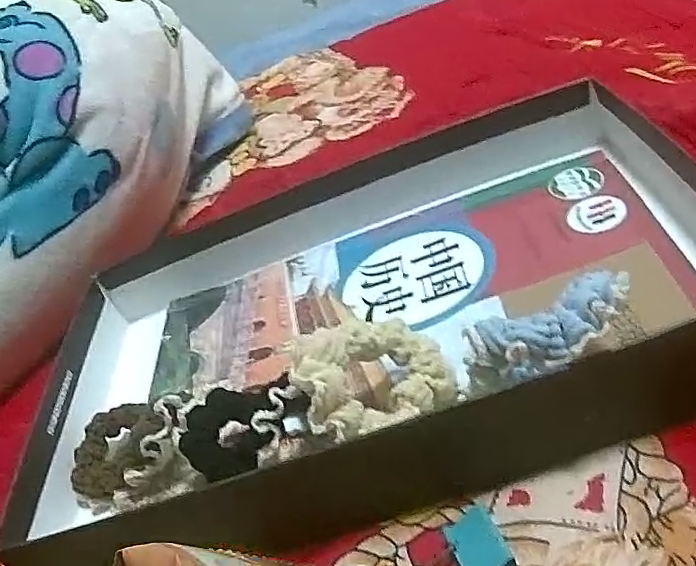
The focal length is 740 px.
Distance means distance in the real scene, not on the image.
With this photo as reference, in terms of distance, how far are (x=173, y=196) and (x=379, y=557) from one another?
366 millimetres

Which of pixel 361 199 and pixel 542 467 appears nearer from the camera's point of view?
pixel 542 467

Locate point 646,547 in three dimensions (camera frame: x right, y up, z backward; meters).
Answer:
(0.092, -0.075, -0.202)

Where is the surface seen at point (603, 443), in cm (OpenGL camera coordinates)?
(8.7, -5.1, -23.6)

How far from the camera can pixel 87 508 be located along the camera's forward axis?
0.317 meters

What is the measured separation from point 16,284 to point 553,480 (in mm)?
339

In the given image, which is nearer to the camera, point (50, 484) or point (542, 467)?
point (542, 467)

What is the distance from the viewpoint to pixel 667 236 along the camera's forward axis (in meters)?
0.308

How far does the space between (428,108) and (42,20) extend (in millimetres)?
279

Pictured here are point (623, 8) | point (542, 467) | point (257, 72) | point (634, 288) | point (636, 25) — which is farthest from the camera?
point (257, 72)

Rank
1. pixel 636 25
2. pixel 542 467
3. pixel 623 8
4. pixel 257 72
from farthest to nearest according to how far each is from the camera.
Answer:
pixel 257 72 → pixel 623 8 → pixel 636 25 → pixel 542 467

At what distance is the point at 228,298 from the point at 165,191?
0.502 feet

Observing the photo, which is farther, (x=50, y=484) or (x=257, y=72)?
(x=257, y=72)

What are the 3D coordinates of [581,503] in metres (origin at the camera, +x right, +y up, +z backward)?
(0.077, -0.068, -0.225)

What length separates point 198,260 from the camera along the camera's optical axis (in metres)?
0.428

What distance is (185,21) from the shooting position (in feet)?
3.782

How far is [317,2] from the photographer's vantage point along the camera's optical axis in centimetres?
119.7

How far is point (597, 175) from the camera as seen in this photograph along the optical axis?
367 millimetres

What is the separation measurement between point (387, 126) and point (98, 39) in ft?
0.696

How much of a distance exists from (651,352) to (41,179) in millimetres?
370

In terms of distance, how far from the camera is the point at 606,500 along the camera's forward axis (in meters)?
0.222

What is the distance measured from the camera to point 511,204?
14.76 inches

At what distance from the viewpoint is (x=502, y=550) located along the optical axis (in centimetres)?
21.3
